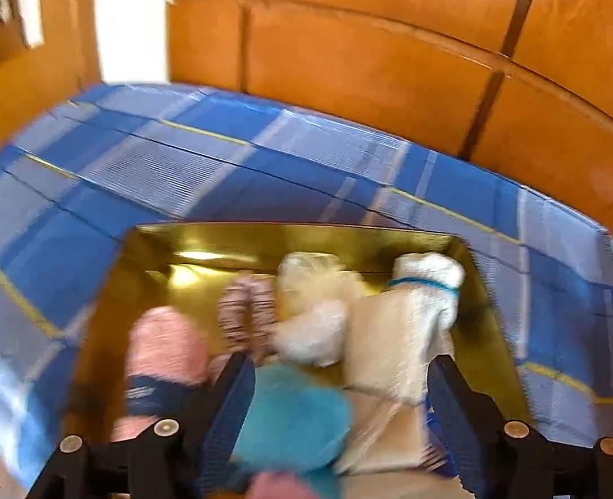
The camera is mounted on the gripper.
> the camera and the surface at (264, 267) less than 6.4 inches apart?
No
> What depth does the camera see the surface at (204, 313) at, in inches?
Approx. 10 inches
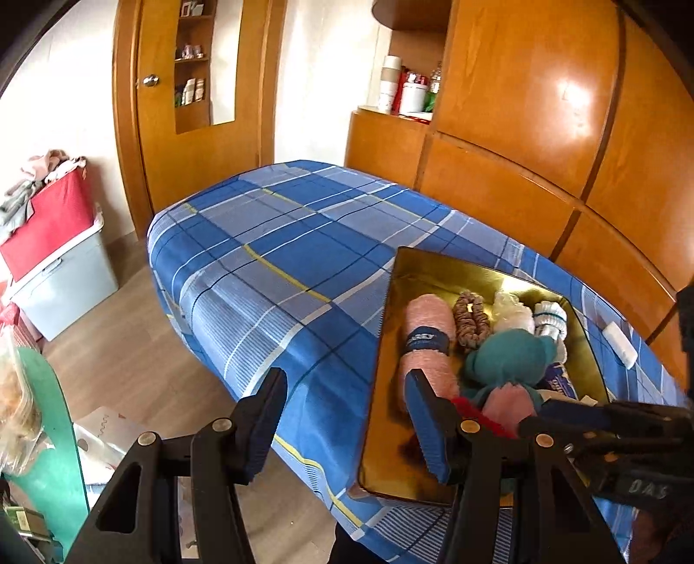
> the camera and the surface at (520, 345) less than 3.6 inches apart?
No
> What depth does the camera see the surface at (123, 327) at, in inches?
Approx. 32 inches
